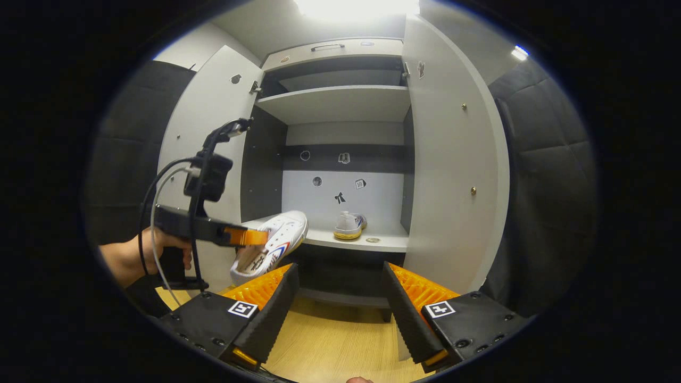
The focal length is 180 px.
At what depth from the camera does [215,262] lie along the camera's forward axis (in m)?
0.325

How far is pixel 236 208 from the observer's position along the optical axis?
422 millimetres

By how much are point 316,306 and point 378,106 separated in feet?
2.548

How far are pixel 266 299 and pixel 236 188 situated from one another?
17.13 inches

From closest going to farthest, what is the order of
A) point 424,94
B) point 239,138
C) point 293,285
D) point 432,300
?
point 432,300
point 293,285
point 424,94
point 239,138

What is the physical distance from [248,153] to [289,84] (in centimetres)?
37.6

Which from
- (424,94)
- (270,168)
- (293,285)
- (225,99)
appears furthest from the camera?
(270,168)

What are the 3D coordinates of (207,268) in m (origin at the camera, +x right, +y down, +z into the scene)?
(-0.342, 0.210, 0.291)

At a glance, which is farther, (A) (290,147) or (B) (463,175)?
(A) (290,147)

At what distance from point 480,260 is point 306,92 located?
55.1cm

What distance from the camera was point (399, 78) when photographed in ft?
1.515

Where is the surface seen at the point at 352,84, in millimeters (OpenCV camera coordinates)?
(39, -498, 538)

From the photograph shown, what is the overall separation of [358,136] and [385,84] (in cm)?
27.5

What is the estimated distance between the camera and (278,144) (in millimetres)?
624

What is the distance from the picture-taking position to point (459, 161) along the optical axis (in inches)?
6.12

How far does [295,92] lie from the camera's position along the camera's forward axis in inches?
16.17

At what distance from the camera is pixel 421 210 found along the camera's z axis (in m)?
0.294

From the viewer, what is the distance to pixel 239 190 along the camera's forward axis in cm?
43.3

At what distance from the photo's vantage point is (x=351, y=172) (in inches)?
25.27

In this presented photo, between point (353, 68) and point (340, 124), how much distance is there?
0.268 metres

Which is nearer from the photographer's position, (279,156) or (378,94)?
(378,94)

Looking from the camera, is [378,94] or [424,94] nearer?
[424,94]

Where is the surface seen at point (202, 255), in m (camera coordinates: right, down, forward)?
(-0.343, 0.167, 0.289)
